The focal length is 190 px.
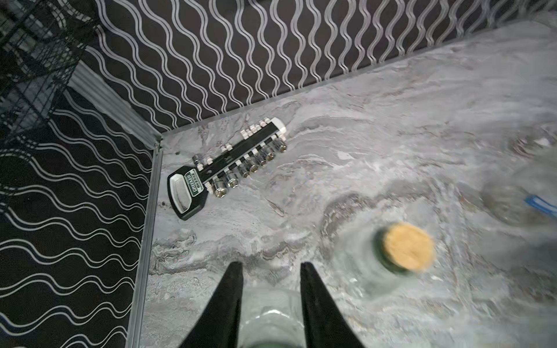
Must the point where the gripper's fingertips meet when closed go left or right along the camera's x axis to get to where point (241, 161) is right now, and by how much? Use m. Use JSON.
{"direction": "left", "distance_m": 0.081}

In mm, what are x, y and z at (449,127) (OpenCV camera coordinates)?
(377, -74, 419)

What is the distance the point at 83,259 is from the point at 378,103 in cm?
69.8

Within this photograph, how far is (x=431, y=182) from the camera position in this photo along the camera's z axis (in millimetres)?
375

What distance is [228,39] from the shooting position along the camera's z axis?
458mm

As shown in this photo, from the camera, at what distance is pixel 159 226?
45.2 cm

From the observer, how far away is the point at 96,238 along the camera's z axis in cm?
39.1

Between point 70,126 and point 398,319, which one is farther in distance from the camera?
point 70,126

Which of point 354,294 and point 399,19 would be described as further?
point 399,19

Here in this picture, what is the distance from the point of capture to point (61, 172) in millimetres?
365

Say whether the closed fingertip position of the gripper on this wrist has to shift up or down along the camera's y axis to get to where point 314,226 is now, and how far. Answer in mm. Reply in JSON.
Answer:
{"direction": "down", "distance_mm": 63}

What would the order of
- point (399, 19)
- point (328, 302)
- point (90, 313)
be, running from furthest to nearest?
point (399, 19)
point (90, 313)
point (328, 302)

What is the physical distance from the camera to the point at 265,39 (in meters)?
0.47

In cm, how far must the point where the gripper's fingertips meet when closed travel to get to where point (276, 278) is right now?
29.5

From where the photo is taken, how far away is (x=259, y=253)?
380 mm

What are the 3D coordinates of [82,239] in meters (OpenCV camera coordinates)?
(-0.362, 0.134, 0.368)

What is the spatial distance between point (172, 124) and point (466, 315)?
0.76m

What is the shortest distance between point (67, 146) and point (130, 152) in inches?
5.99

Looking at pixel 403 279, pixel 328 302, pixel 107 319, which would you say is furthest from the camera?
pixel 107 319

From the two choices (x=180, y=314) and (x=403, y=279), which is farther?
(x=180, y=314)

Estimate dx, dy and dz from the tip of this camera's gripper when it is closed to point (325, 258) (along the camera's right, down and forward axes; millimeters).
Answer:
(92, 109, 257)

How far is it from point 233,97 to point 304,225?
0.40 m

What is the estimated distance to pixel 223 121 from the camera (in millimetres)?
568

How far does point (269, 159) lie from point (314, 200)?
0.14 metres

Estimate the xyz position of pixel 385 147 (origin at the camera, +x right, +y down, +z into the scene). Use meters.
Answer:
(0.243, -0.034, 0.427)

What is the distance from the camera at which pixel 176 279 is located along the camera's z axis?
1.278 feet

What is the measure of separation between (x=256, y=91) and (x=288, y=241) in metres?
0.41
